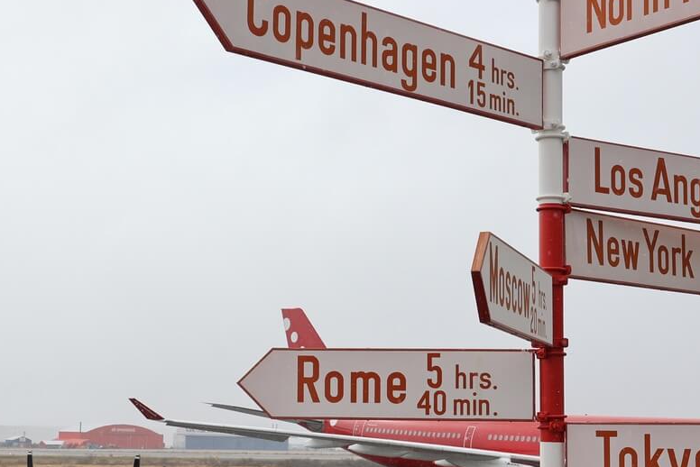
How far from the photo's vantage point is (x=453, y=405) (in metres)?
3.86

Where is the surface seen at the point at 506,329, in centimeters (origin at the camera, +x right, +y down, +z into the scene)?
(55, 34, 339)

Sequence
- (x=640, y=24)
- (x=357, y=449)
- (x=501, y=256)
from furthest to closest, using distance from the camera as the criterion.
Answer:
(x=357, y=449) > (x=640, y=24) > (x=501, y=256)

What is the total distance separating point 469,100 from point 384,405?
130cm

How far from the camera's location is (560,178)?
4.12m

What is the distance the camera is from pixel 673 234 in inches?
177

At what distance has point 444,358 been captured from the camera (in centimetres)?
391

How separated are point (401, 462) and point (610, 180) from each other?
29.8 m

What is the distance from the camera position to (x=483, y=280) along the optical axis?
3034mm

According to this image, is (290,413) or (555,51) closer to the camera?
(290,413)

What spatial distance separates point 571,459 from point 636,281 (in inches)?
35.5

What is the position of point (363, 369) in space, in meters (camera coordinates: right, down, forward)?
(0.06, 0.54, 3.84)

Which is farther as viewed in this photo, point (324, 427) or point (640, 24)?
point (324, 427)

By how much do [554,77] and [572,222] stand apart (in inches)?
24.7

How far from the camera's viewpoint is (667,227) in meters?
4.49

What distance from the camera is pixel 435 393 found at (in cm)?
385

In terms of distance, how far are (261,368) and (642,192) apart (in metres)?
1.91

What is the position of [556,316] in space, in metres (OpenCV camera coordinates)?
(0.85, 0.35, 4.02)

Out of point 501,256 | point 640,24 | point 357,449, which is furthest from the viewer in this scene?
point 357,449

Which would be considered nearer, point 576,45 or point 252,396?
point 252,396

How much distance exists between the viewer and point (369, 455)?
30688 millimetres

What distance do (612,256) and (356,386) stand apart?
1338 millimetres

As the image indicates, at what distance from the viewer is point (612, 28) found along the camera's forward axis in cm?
417
